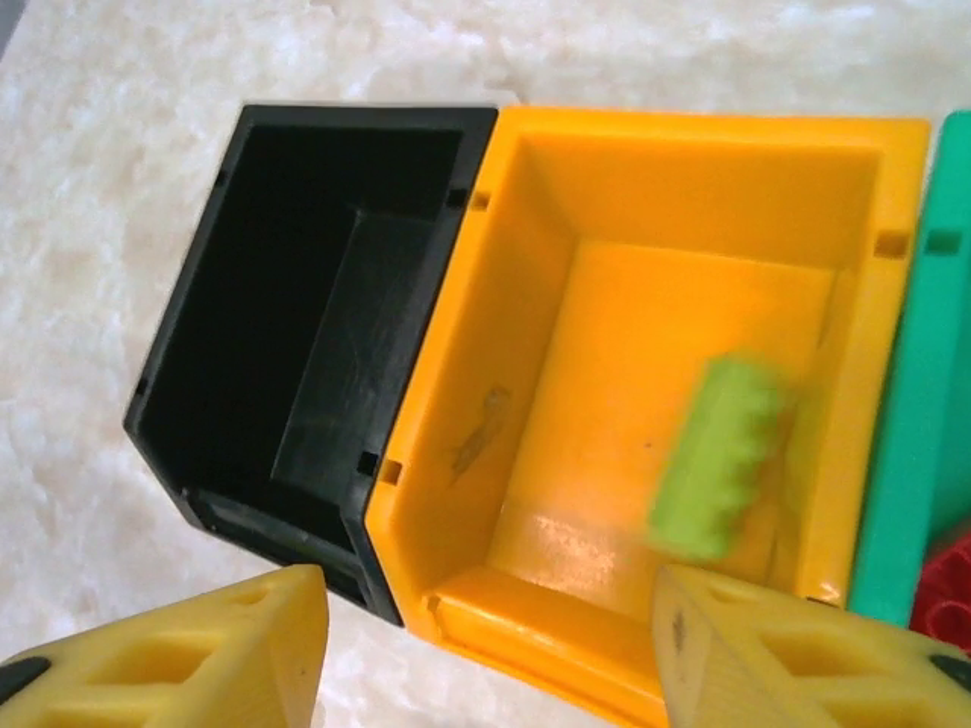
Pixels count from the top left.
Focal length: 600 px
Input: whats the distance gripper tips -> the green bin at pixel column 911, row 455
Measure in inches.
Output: 3.9 in
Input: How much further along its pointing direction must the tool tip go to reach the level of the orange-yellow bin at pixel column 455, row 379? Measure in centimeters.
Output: 9.9 cm
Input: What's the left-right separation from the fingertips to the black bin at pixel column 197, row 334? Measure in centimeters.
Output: left: 11.7 cm
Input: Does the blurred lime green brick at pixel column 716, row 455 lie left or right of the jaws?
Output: right
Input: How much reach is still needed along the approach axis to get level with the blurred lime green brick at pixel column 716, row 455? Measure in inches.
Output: 3.5 in
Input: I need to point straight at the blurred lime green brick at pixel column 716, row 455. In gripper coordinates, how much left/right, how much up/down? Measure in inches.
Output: right: 2.9 in, down: 1.3 in
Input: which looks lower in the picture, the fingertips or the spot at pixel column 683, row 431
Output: the fingertips
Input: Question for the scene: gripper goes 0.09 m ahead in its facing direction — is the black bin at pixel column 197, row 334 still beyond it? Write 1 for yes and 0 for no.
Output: 1
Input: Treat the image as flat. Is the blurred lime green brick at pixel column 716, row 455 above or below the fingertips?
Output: above
